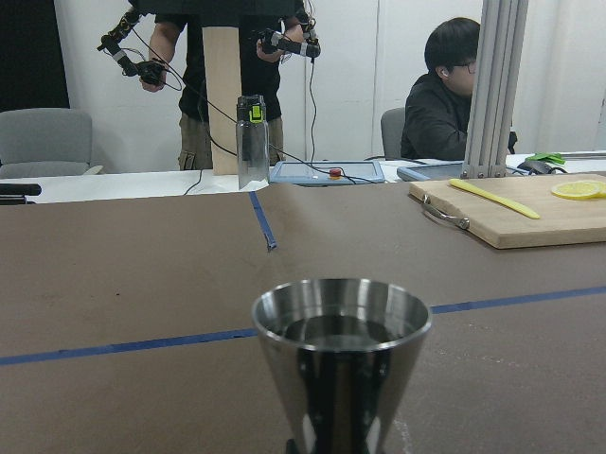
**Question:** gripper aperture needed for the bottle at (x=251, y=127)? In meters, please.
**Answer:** Probably around 0.066 m.

